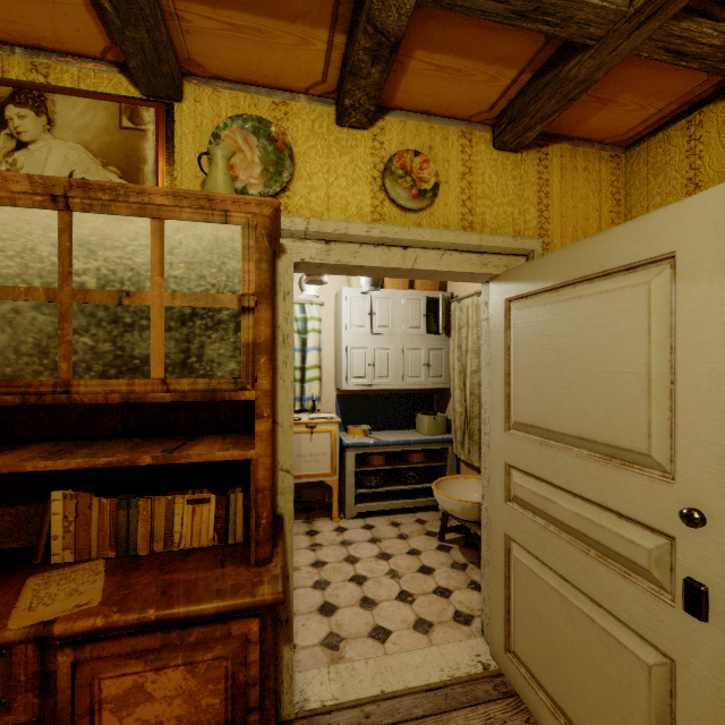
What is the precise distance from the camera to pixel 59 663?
97 cm

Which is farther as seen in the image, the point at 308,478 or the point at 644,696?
the point at 308,478

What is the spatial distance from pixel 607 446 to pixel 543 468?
360 millimetres

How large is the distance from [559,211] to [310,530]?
334 centimetres

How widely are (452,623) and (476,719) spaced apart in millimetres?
619

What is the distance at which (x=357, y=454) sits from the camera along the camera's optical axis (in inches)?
172

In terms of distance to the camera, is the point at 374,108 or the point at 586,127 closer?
the point at 374,108

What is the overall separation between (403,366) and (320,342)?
1.03 metres

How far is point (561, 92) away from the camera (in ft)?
5.06

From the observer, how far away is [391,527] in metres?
3.63

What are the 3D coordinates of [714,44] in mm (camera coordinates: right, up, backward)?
(1286, 1162, -1325)

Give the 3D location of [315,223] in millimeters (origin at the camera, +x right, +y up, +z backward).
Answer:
(-215, 636, -1661)

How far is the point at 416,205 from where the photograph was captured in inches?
71.7

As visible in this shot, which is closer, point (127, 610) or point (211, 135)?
point (127, 610)

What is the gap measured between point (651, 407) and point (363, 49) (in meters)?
1.59

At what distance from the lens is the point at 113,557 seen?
129 cm

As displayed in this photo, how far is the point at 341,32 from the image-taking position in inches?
55.1

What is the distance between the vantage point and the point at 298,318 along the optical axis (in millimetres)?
4223

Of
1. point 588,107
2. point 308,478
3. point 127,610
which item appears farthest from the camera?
point 308,478

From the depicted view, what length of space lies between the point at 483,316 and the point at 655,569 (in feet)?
4.50

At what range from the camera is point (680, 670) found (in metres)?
1.06

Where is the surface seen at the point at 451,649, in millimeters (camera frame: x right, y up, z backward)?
(502, -1622, -2047)

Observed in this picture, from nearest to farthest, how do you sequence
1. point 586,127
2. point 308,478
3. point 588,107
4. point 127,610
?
point 127,610 → point 588,107 → point 586,127 → point 308,478
